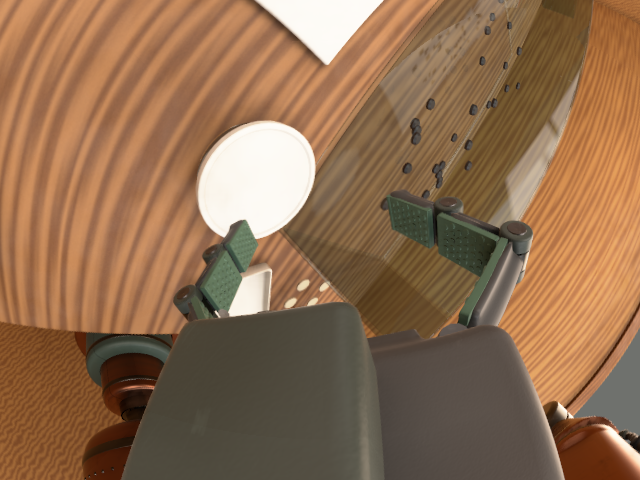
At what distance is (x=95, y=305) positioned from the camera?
0.201 metres

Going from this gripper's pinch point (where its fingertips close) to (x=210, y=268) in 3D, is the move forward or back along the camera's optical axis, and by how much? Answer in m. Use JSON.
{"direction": "back", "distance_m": 0.037}

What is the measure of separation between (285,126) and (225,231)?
0.110 m

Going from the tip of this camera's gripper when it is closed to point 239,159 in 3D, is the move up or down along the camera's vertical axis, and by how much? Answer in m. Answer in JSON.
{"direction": "up", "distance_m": 0.049}

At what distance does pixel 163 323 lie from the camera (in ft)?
0.939

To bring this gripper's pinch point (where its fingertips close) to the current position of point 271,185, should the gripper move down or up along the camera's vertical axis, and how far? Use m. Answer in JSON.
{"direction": "up", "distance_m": 0.034}

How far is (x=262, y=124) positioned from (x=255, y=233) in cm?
11.2

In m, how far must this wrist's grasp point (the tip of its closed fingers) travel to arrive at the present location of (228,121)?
0.132

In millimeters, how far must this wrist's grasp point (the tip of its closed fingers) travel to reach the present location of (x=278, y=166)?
86

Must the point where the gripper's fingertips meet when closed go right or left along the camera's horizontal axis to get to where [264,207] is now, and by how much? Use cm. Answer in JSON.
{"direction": "left", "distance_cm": 6.4}

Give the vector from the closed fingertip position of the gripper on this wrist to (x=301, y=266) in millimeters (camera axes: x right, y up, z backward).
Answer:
(-40, -60, -238)

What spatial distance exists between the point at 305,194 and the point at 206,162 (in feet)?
0.375

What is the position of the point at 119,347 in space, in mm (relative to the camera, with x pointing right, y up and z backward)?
(-496, -266, -449)

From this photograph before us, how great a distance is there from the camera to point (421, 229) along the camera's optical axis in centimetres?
12.9

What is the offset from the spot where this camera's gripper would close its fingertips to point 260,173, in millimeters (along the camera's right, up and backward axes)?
(-63, 42, -44)

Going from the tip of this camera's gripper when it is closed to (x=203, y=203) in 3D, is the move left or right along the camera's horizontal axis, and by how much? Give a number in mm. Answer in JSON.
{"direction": "left", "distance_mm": 107}

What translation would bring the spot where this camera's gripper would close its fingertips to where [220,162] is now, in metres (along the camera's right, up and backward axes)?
(-0.089, 0.044, -0.013)

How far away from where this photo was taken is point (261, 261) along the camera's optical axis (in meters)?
0.342

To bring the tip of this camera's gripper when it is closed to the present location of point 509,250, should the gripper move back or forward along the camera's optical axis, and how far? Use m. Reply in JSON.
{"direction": "back", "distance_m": 0.093}

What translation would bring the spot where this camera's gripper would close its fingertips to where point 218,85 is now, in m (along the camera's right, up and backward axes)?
(-0.095, 0.112, -0.003)
